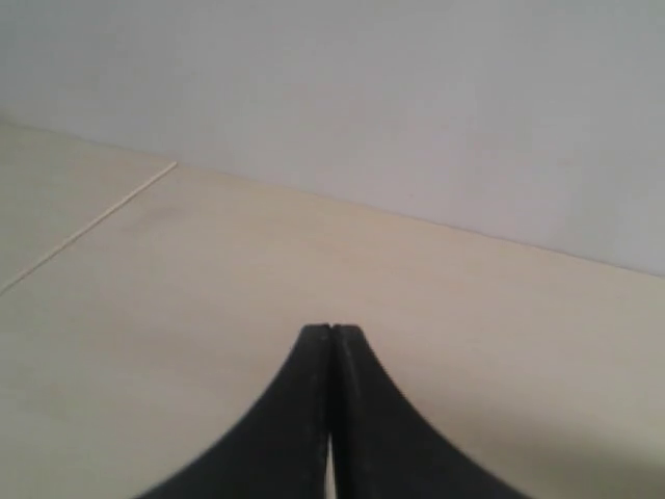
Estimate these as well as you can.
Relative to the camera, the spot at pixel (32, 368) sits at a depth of 16 inches.
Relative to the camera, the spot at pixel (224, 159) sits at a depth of 29 inches.
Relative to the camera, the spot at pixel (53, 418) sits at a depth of 14 inches.
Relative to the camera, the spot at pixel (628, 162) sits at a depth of 24 inches.
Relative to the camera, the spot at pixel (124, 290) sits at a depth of 20 inches.
